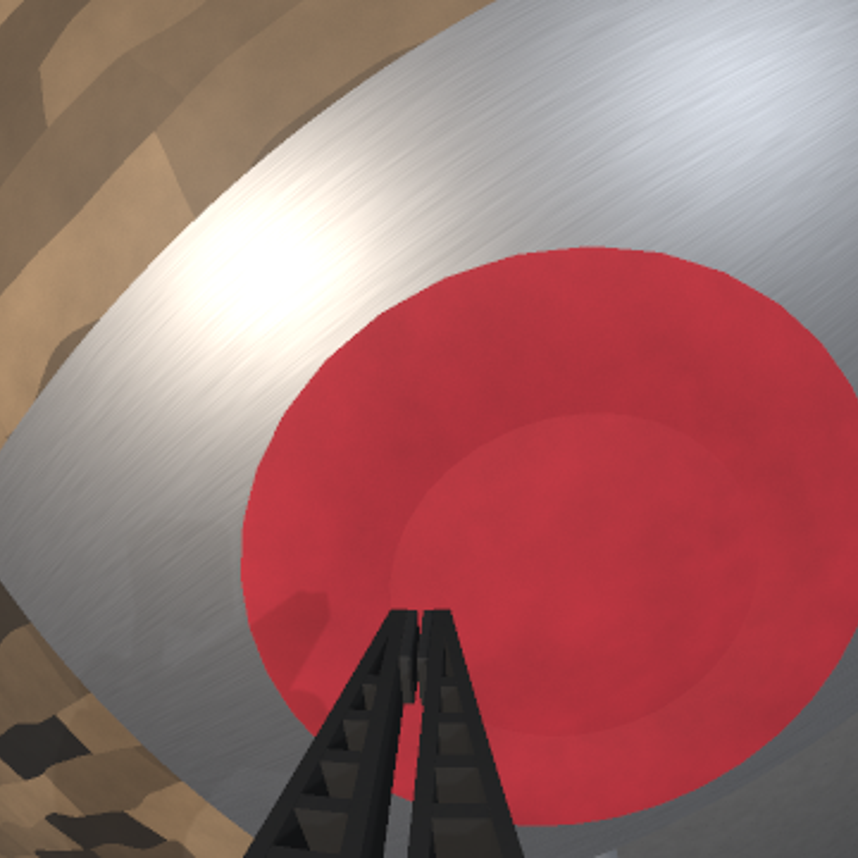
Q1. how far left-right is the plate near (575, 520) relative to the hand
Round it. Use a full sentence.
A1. Relative to the jaws, the side-to-side position of the plate near (575, 520) is 5cm to the right.

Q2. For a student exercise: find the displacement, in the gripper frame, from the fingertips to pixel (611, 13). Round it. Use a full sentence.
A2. Measured from the fingertips in the gripper frame, pixel (611, 13) lies 6cm to the right, 17cm up and 10cm forward.

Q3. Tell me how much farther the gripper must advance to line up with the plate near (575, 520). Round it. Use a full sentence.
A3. The axial distance from the jaws to the plate near (575, 520) is 9cm.

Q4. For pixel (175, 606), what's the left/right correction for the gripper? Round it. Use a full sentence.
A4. To be in line with pixel (175, 606), the fingertips should slide 13cm to the left.

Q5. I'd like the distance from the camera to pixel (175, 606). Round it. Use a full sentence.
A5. Seen from the camera, pixel (175, 606) lies at a depth of 22cm.

